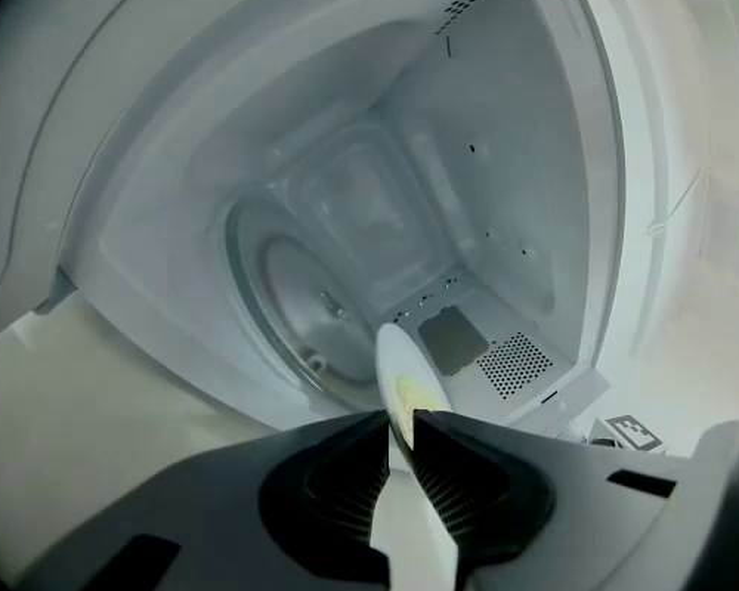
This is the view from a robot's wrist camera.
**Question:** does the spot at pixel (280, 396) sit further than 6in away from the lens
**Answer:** No

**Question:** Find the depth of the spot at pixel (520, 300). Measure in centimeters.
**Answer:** The depth is 23.0cm.

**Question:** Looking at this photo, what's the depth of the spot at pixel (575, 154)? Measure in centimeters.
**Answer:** Roughly 6.5cm.

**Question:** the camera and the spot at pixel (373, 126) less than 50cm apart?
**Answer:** Yes

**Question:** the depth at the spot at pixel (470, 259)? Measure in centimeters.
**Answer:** The camera is 32.2cm from the spot at pixel (470, 259).

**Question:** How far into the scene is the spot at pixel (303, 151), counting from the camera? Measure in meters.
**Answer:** Around 0.247m.

